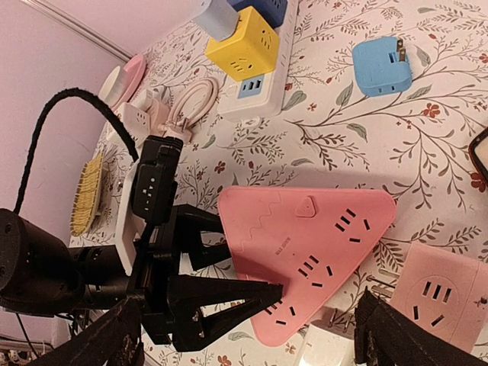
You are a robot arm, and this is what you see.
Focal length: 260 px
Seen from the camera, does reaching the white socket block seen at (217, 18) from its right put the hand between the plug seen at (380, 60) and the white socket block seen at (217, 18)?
yes
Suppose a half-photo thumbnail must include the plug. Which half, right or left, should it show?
right
